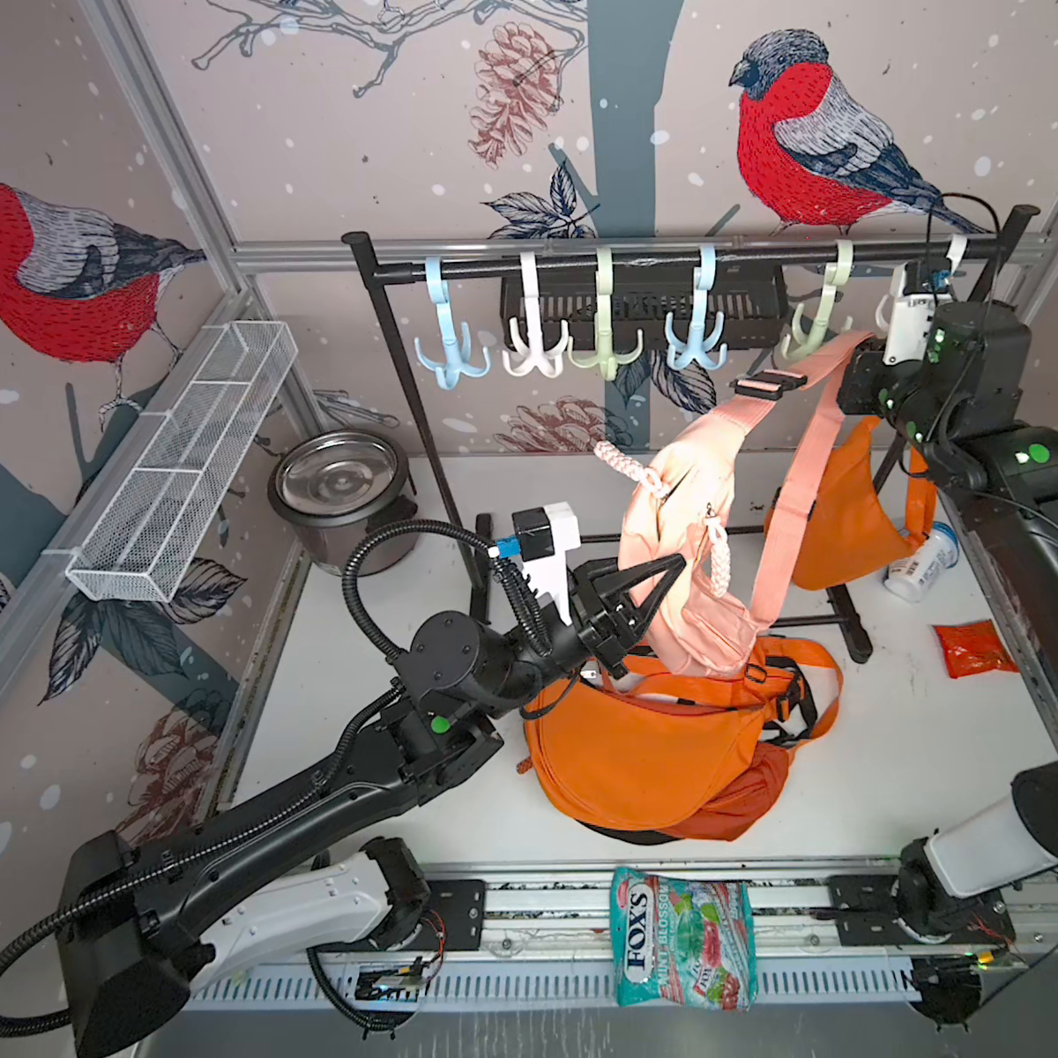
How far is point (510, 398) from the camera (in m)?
1.185
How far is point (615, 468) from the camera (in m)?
0.515
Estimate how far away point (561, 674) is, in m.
0.526
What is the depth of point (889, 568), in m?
1.029
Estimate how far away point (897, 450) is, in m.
0.837
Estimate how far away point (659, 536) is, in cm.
51.4
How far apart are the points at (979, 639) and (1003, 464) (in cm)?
60.5
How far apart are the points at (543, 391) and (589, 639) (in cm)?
77.0
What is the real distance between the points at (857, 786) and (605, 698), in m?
0.350
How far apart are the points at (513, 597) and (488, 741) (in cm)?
12.3
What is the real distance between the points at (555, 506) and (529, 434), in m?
0.775
